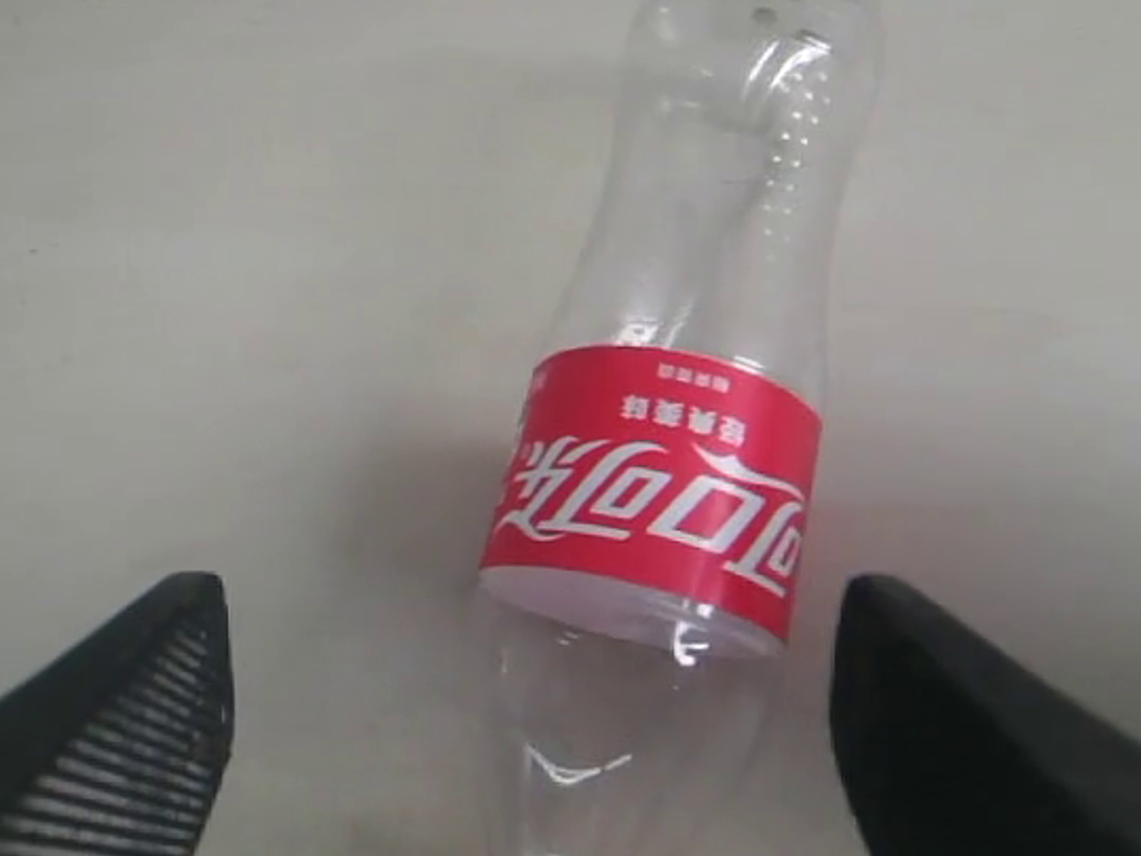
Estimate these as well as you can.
(1) How wide is the red label where the fingers would close on it in cm?
Solution: 5.8 cm
(2) distance camera the red label
Give it in cm.
Solution: 19.2 cm
